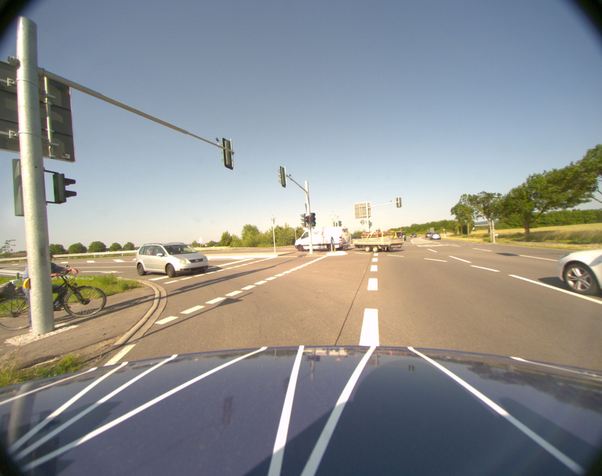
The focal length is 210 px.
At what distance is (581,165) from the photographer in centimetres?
1949

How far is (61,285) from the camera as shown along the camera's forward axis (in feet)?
15.0

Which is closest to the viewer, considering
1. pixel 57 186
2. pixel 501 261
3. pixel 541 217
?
pixel 57 186

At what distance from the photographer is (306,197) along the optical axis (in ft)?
57.3

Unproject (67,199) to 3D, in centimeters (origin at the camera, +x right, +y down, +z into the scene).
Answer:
(-497, -86, 448)

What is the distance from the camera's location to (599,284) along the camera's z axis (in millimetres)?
4137

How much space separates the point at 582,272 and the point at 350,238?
1521cm

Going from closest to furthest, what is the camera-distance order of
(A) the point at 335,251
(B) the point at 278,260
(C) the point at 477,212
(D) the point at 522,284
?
(D) the point at 522,284
(B) the point at 278,260
(A) the point at 335,251
(C) the point at 477,212

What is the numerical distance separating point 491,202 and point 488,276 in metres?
53.8

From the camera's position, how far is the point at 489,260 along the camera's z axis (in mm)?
10960

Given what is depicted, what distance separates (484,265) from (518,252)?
786 cm

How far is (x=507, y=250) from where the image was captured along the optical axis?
610 inches

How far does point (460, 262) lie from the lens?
1038 centimetres

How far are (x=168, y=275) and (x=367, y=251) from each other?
48.6 ft

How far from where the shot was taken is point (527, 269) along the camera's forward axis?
808 centimetres

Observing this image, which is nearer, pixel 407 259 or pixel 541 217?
pixel 407 259

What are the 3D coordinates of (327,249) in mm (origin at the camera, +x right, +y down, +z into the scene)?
(2453, 876, 20482)

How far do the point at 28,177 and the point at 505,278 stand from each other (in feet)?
40.5

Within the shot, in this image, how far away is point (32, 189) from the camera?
396 centimetres

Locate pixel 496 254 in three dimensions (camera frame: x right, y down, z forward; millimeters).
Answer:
(12119, 880, 13184)

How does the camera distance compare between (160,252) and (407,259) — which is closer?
(160,252)

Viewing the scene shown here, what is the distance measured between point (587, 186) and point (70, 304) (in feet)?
130

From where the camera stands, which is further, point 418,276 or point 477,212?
point 477,212
